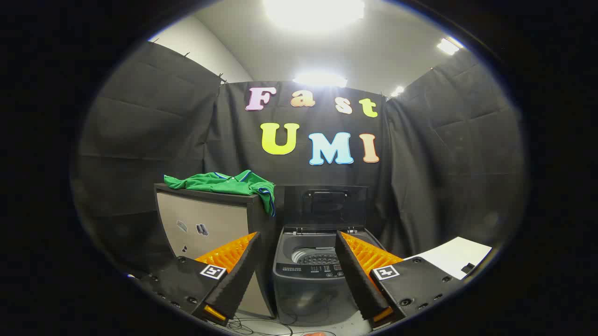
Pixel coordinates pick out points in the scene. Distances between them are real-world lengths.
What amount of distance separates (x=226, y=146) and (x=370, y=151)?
119.8cm

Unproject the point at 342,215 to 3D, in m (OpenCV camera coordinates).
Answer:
(0.162, 0.196, 0.598)

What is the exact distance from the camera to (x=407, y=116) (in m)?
1.047

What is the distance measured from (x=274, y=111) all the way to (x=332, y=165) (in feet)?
2.412

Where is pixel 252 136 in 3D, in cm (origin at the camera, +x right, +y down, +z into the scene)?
(-41.1, -35.8, 115.2)

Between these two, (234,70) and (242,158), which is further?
(234,70)

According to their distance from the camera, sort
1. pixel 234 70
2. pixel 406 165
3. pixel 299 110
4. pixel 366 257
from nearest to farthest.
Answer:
pixel 366 257 → pixel 406 165 → pixel 299 110 → pixel 234 70

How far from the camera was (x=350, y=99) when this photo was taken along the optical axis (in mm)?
1294

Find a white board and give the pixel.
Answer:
(455, 256)

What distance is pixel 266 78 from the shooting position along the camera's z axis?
2.515 meters

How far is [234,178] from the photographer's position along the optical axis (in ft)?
1.765

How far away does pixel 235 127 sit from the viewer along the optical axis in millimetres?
1126

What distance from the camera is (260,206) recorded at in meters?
0.375

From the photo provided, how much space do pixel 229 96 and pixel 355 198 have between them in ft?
4.659

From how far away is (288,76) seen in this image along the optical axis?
2.473 metres

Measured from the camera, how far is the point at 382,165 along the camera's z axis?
1.226 metres

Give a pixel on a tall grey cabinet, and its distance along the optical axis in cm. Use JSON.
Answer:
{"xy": [206, 224], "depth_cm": 32.5}

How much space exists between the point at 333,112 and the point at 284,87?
561mm

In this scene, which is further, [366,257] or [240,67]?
[240,67]
